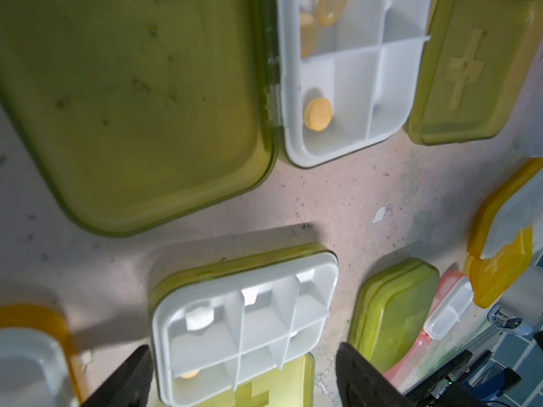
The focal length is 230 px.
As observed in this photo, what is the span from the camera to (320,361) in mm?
185

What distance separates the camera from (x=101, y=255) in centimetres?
7.2

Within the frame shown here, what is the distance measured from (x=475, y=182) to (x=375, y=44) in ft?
0.62

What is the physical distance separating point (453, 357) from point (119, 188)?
0.60m

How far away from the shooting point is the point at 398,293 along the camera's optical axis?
170mm

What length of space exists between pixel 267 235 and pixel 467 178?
182mm

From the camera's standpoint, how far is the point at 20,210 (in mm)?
56

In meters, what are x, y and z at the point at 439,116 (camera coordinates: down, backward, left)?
(-0.046, -0.146, -0.093)

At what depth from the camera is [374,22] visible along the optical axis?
0.08 metres

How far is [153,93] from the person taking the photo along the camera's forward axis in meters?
0.07

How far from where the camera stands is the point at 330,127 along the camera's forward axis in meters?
0.10

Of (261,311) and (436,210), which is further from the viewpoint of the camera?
(436,210)

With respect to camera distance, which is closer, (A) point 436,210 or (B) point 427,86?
(B) point 427,86

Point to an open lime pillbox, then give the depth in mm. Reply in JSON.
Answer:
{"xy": [242, 316], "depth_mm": 96}

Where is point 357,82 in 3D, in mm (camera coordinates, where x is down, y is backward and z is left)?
(-40, -89, -30)

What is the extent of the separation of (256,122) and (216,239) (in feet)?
0.15

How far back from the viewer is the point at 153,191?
0.07m
